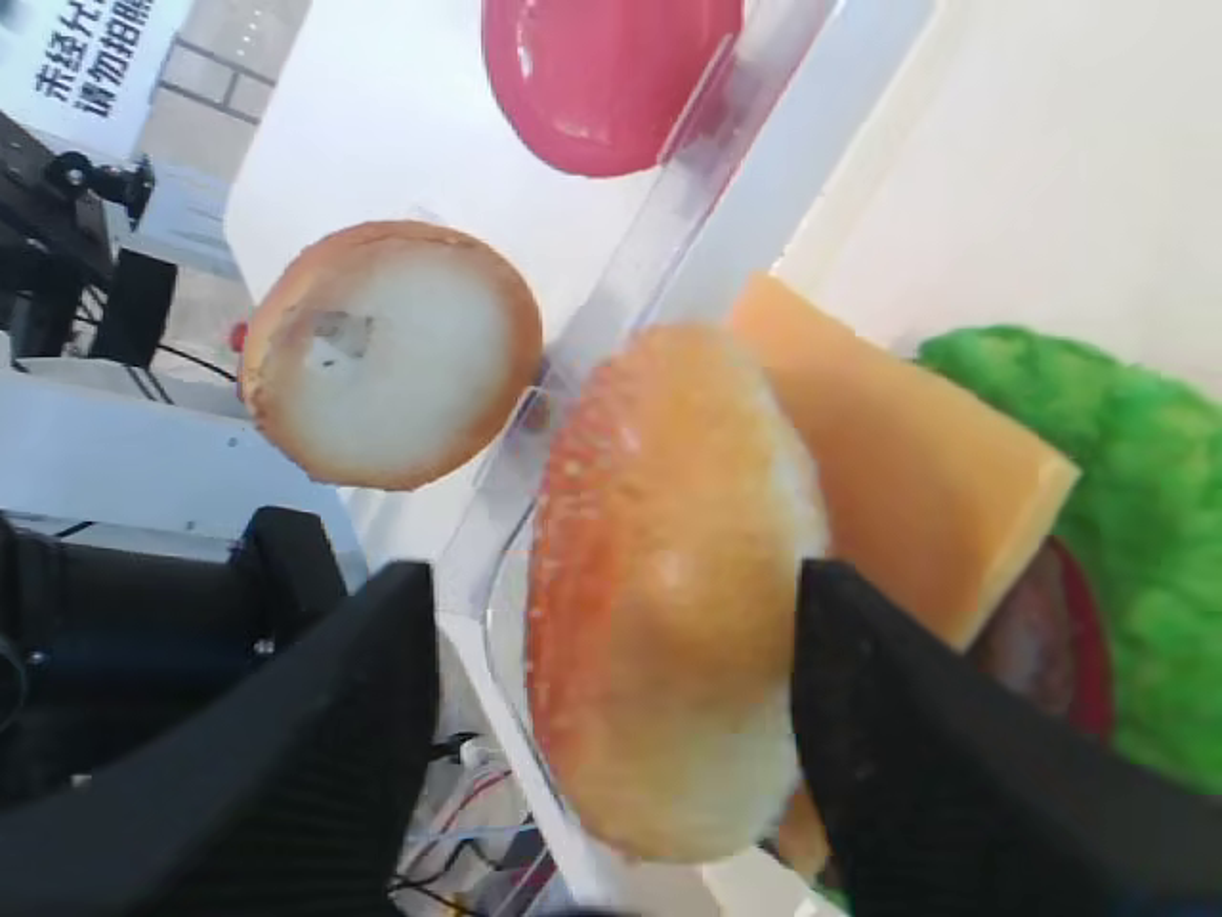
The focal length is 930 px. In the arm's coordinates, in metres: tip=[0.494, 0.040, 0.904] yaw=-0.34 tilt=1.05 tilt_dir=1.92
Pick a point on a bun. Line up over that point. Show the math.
Bun: at (669, 593)
Going straight down, the gripper lands at: (625, 622)
Error right in the image ≈ 0.006 m
Error up in the image ≈ 0.003 m
Image right, in the arm's axes = (cos(yaw), sin(yaw)) = (cos(-0.34), sin(-0.34)) = (0.943, -0.333)
Image up, in the arm's axes = (-sin(yaw), cos(yaw)) = (0.333, 0.943)
Move = error right * image right + error up * image up = 0.006 * (0.943, -0.333) + 0.003 * (0.333, 0.943) = (0.007, 0.001) m
Target = tip + move = (0.494, 0.040) + (0.007, 0.001) = (0.501, 0.041) m
Distance to move = sqrt(0.007^2 + 0.001^2) = 0.007 m
Lined up to begin with (within 0.02 m)? 0.007 < 0.02, so yes
